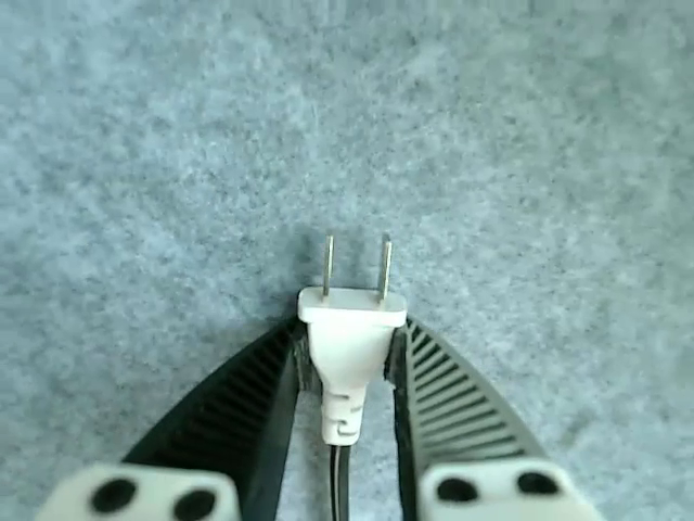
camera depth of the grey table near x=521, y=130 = 12 cm
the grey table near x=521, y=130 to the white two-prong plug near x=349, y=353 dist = 7 cm
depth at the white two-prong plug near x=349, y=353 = 12 cm
